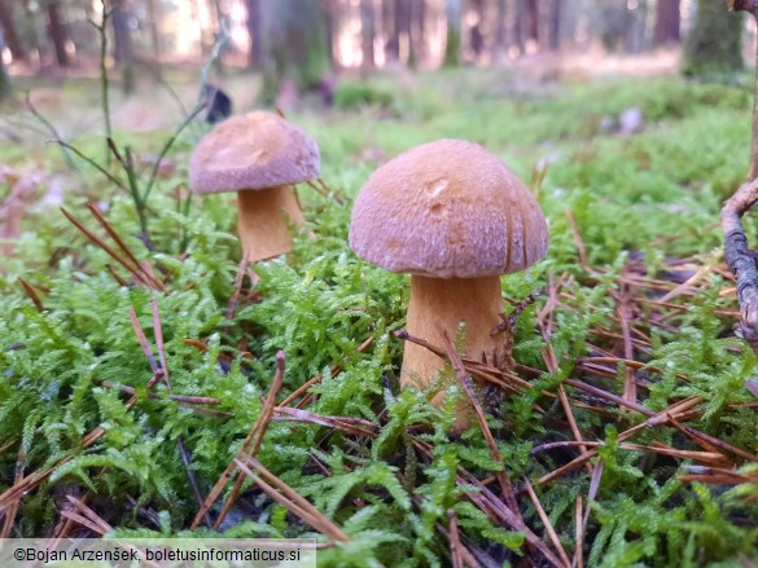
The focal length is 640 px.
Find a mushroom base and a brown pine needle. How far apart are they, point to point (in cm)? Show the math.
Mushroom base: pixel (447, 317), depth ≈ 16.9 cm
Brown pine needle: pixel (482, 425), depth ≈ 15.8 cm
Gap across the image ≈ 2.7 cm
Depth gap = 16.9 - 15.8 = 1.1 cm
Total distance = sqrt(gap across the image^2 + depth gap^2) = sqrt(2.7^2 + 1.1^2) = 2.9 cm
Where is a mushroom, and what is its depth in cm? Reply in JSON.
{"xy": [448, 246], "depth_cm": 14.5}
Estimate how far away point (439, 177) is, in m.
0.151
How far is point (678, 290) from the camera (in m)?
0.215
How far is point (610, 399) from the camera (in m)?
0.166
